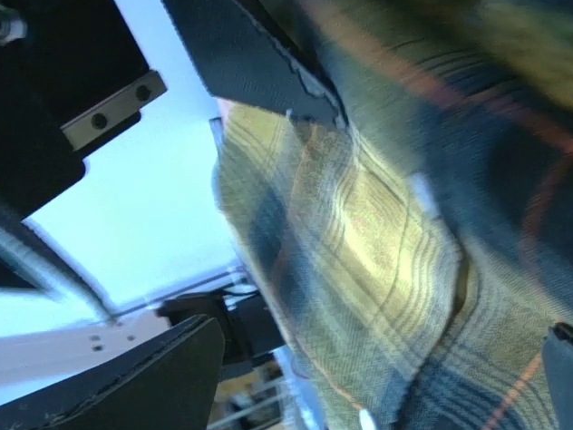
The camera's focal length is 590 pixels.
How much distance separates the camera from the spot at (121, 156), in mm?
833mm
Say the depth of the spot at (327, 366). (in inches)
9.5in
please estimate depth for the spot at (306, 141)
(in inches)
8.9in
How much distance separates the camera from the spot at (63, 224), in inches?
34.2in
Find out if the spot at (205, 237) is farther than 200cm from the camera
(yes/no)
no
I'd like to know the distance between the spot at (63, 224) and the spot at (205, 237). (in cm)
20.2cm
